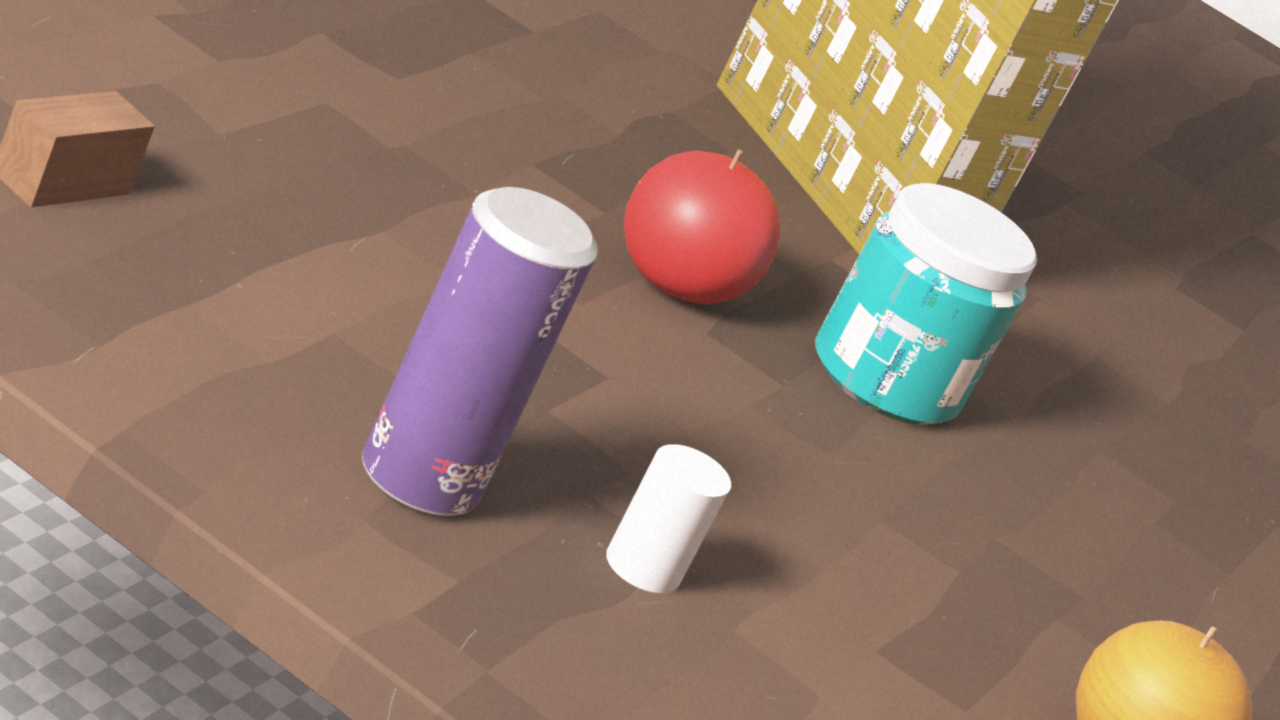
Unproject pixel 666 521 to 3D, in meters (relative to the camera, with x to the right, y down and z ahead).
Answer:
(0.011, 0.067, 1.164)

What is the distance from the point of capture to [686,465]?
117.2 cm

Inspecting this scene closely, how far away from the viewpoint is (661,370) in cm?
134.6

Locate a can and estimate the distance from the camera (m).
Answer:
(479,351), 1.116 m

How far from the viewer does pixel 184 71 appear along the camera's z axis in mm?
1400

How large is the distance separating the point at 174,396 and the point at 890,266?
385 millimetres

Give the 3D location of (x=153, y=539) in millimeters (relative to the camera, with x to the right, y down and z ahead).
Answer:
(-189, 70, 1099)

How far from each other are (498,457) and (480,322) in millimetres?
72

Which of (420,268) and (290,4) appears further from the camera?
(290,4)

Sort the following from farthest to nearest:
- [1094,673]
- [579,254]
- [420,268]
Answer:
[420,268]
[1094,673]
[579,254]

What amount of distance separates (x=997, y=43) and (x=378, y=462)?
18.74 inches

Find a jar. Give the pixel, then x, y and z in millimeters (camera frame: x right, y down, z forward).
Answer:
[926, 304], at (139, -27, 1366)

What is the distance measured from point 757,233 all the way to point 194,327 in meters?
0.307

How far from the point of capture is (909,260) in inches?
53.82

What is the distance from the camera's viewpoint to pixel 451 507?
1157mm

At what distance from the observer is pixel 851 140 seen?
1559mm

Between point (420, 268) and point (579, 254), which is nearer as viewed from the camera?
point (579, 254)

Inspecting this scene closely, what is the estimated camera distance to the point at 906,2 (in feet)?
5.015

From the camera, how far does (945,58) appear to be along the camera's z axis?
4.921ft
